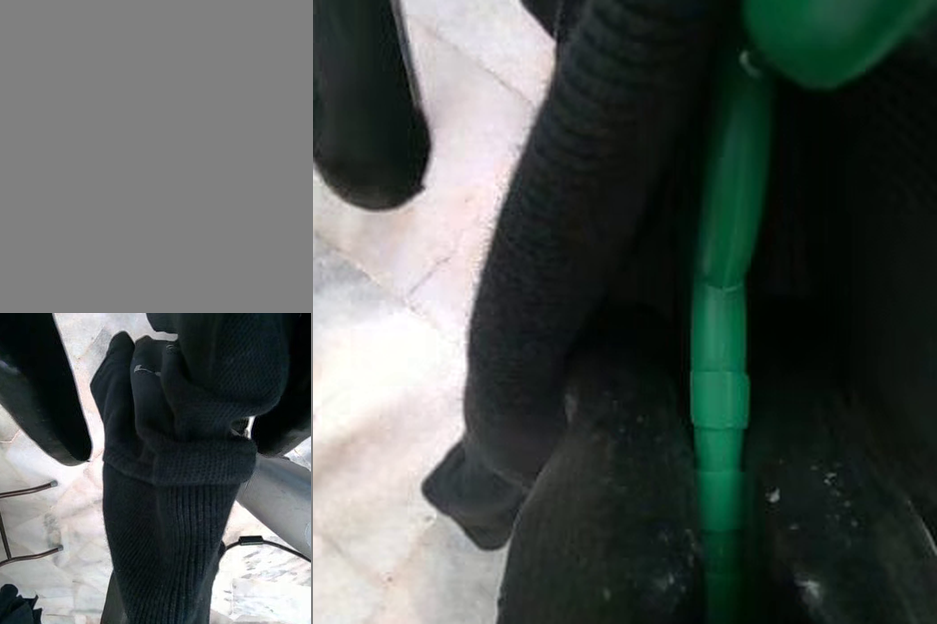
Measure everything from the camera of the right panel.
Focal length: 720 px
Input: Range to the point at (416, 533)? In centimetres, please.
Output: 76.5 centimetres.
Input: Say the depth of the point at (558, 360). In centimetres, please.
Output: 8.4 centimetres.
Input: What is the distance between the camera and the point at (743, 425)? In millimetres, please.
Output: 69 millimetres.
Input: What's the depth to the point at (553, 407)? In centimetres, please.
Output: 9.0 centimetres.
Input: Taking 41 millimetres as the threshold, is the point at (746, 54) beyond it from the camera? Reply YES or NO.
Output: YES.
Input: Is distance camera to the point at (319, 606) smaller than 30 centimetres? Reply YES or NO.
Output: NO.
